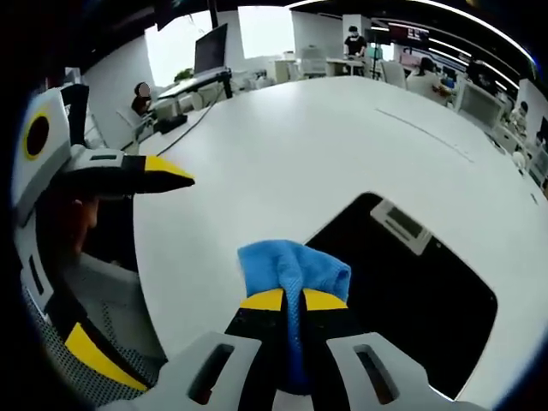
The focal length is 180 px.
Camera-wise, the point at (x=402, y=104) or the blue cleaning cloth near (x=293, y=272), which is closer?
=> Pretty sure it's the blue cleaning cloth near (x=293, y=272).
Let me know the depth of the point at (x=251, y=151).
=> Looks like 274 mm.
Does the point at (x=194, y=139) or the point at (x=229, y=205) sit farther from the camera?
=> The point at (x=194, y=139) sits farther back.
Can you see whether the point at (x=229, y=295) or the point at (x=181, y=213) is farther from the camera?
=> The point at (x=181, y=213) is the more distant one.
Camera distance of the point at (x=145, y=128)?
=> Close to 1743 mm.
